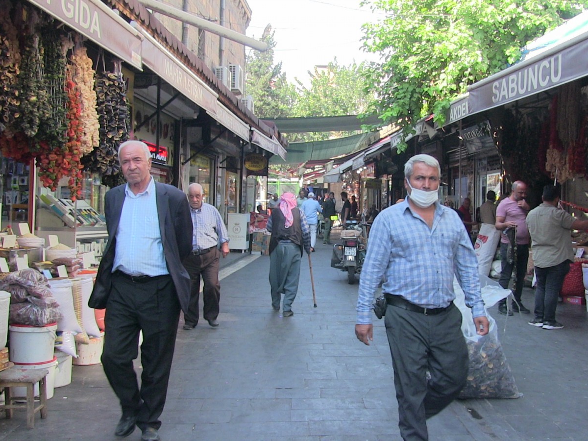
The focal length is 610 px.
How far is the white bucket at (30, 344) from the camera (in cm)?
437.5
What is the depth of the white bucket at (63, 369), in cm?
501.2
